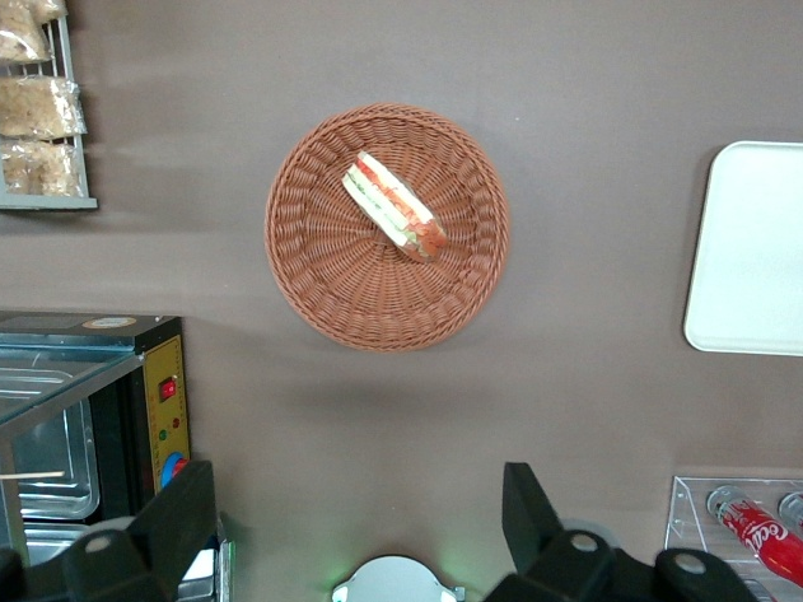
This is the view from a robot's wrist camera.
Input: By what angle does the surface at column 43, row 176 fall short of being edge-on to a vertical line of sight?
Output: 75°
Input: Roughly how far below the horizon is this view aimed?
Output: 79°
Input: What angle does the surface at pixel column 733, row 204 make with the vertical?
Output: 90°
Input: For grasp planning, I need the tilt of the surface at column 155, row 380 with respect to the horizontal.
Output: 90°
